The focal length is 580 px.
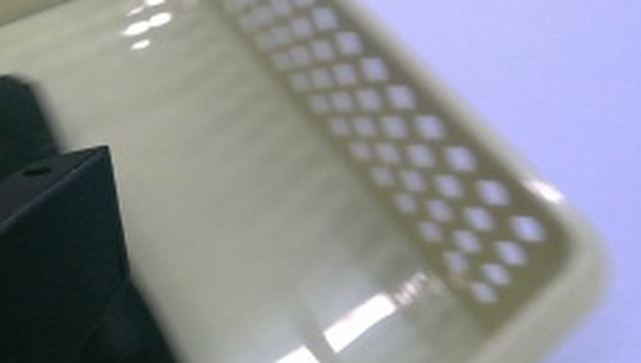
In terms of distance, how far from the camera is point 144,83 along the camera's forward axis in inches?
11.17

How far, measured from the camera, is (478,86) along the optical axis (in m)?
0.287

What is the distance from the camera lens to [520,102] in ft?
0.923

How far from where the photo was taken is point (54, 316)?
72 mm

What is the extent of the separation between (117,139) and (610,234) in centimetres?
22.2

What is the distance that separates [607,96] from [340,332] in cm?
18.5

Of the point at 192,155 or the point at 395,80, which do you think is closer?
the point at 395,80

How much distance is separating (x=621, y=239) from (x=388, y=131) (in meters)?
0.116

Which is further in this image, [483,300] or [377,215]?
[377,215]

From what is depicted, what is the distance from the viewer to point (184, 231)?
0.240 metres

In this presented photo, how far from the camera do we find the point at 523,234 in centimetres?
17.0

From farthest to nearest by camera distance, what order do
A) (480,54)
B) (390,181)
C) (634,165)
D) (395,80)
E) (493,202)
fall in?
(480,54), (634,165), (390,181), (395,80), (493,202)

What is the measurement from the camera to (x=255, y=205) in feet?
0.813

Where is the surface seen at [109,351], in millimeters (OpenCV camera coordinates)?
(-64, 52, 181)

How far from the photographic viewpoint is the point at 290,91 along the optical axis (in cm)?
27.6

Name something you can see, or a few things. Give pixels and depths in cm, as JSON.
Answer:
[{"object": "basket", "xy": [247, 263], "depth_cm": 23.3}]

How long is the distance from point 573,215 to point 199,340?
0.138 meters

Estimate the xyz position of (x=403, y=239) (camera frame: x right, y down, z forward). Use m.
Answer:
(0.035, 0.024, 0.237)
